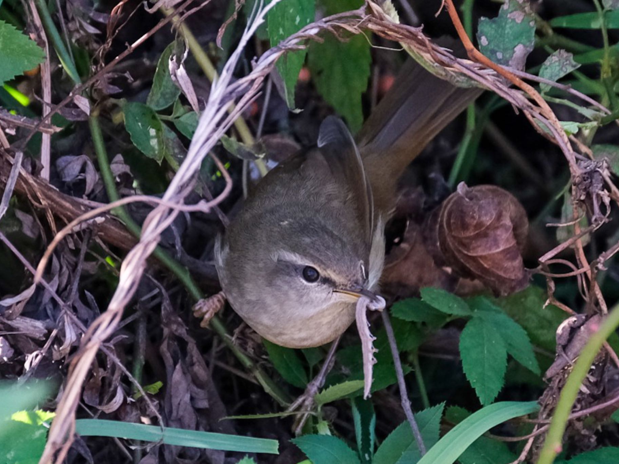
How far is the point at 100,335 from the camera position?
1543mm

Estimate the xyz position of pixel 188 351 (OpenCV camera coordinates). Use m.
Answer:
(-0.50, 0.49, 2.92)

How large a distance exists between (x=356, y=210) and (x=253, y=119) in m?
0.80

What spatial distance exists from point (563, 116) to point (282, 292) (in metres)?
1.88

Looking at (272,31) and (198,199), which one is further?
(198,199)

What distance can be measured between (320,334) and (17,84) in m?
1.64

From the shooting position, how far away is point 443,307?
2686 mm

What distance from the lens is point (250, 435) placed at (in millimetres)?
2883

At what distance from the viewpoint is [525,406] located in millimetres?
2404

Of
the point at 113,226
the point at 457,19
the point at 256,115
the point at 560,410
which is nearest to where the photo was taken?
the point at 560,410

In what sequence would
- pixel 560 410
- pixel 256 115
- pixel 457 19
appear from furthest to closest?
pixel 256 115, pixel 457 19, pixel 560 410

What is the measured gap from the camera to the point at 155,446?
2.53 meters

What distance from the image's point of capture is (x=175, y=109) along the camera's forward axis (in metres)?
2.71

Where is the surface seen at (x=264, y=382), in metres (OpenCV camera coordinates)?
(-0.18, 0.62, 2.93)

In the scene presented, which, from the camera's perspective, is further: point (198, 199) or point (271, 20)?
point (198, 199)

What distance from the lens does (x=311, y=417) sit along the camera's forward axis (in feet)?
9.15

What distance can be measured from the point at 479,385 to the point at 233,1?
1902 mm

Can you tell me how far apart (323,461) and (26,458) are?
2.93 ft

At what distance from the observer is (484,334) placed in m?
2.58

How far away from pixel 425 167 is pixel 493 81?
1.54 m

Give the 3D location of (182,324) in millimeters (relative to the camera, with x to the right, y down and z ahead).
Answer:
(-518, 376, 2906)

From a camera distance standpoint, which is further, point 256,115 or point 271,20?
point 256,115

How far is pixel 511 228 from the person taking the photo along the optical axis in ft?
10.4
